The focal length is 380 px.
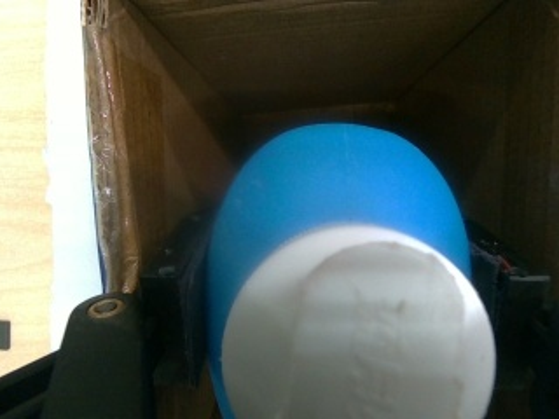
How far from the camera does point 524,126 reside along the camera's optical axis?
89 millimetres

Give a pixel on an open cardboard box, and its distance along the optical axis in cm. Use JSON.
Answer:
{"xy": [334, 79], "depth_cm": 17.0}

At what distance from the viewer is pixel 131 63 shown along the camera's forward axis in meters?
0.085

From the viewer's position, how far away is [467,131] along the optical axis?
10.7 centimetres

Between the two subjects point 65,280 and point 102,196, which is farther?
point 65,280

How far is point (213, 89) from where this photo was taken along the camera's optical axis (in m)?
0.167

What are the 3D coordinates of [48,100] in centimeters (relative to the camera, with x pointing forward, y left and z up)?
(26.1, 15.8, 7.5)

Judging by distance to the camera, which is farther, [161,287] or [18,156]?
[18,156]

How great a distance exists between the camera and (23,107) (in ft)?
0.868

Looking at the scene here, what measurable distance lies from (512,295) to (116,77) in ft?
0.286

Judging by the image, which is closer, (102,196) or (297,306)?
(297,306)

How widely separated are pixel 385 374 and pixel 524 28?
0.290 ft

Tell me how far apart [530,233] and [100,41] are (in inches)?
3.71

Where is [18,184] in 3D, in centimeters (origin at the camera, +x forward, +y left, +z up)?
(26.9, 18.4, 1.8)

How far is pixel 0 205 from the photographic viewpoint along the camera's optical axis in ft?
0.892

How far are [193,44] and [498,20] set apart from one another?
7.2 cm

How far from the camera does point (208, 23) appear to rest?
0.084 meters

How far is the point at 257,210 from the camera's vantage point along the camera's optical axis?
7.4 centimetres
